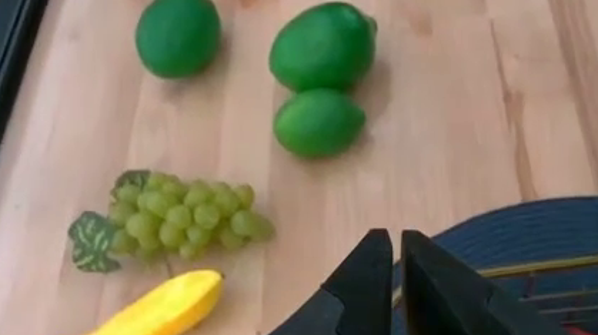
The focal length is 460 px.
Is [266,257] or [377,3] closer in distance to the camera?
[266,257]

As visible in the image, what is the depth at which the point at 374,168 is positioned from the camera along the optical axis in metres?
0.351

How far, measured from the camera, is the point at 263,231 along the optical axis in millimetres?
347

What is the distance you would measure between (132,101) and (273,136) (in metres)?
0.165

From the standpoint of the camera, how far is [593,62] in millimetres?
322

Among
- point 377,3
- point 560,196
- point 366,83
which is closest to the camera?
point 560,196

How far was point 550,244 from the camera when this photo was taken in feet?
0.927

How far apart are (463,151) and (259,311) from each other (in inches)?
7.46

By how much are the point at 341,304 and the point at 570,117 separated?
312mm

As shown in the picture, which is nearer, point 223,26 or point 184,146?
point 184,146

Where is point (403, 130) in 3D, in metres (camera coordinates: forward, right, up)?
(0.355, 0.082, 0.029)

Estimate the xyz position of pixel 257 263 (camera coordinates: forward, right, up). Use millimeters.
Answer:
(354, -30, -72)

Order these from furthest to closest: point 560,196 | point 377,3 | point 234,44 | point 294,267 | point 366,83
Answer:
1. point 234,44
2. point 377,3
3. point 366,83
4. point 294,267
5. point 560,196

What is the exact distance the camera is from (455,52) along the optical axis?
0.367 metres

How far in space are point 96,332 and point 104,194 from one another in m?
0.134

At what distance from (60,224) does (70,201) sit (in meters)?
0.022

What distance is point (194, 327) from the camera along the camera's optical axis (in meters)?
0.351

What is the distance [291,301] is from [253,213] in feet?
0.228

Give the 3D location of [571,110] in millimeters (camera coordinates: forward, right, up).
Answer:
(313, 196, 41)

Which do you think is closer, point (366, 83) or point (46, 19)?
point (366, 83)

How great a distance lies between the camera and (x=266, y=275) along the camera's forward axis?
1.140 ft

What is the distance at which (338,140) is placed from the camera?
0.345 metres

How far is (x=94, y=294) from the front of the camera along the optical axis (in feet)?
1.297
